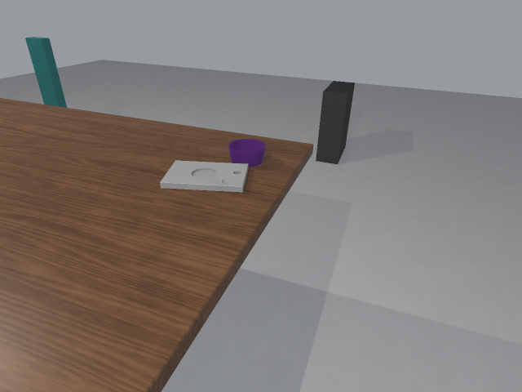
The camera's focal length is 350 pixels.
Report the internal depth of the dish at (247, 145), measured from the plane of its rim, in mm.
about 32 millimeters
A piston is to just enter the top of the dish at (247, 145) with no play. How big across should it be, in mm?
about 82 millimeters
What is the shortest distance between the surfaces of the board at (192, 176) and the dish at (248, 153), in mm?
about 8 millimeters
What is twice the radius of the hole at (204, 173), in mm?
about 54 millimeters
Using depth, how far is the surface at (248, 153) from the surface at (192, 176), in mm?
about 141 millimeters
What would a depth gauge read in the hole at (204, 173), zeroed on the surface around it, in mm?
about 4 millimeters
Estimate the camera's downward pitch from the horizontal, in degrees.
about 30°
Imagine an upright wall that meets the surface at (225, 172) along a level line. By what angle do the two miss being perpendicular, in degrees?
about 0°
